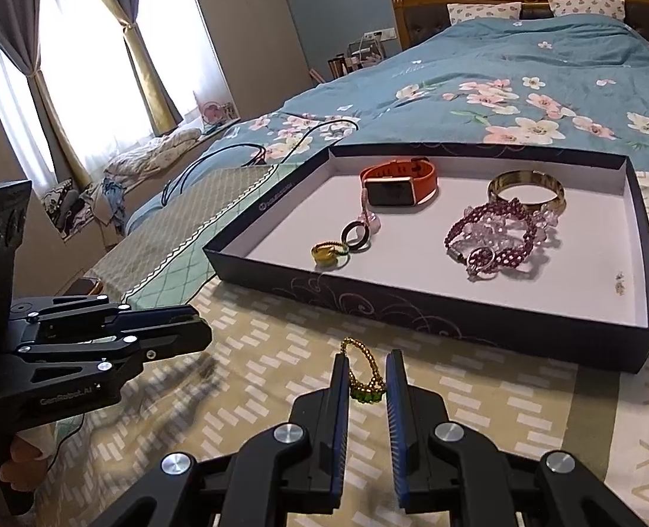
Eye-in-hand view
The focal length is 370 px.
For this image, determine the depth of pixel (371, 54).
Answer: 227.4 cm
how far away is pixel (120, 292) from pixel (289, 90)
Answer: 272.8 cm
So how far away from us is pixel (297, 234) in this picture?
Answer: 30.5 cm
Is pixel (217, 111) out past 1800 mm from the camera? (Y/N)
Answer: Y
